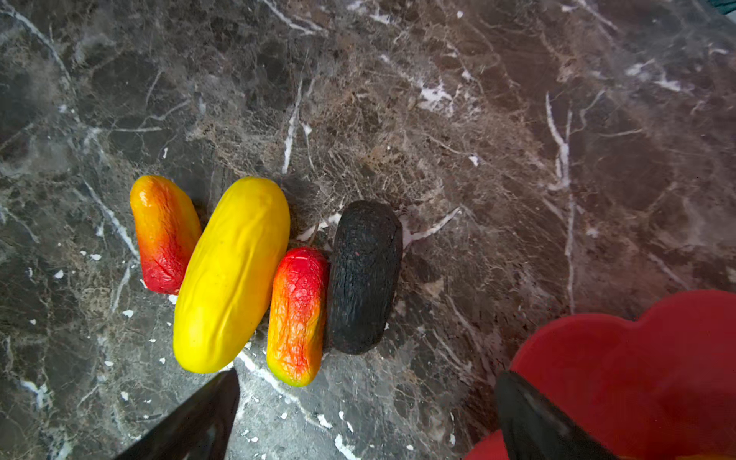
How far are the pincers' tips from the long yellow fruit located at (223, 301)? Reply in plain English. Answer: approx 9.2 centimeters
